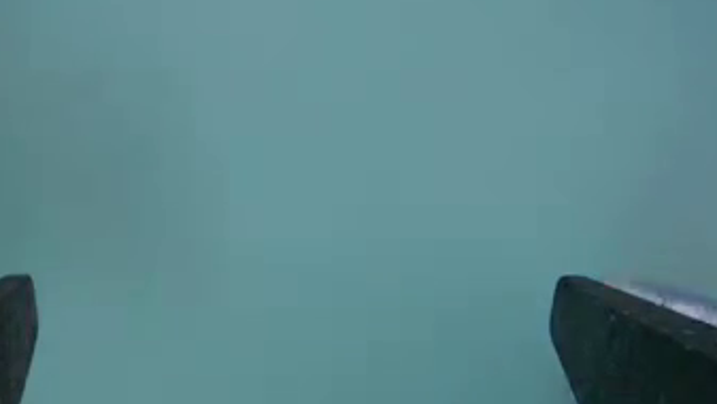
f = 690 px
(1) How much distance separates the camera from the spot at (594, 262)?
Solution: approximately 33.0 cm
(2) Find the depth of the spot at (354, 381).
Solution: approximately 28.5 cm
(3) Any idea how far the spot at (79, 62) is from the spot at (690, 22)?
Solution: approximately 27.2 cm
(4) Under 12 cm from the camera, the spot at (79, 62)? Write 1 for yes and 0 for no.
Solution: 0
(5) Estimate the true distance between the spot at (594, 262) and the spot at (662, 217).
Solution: approximately 4.2 cm
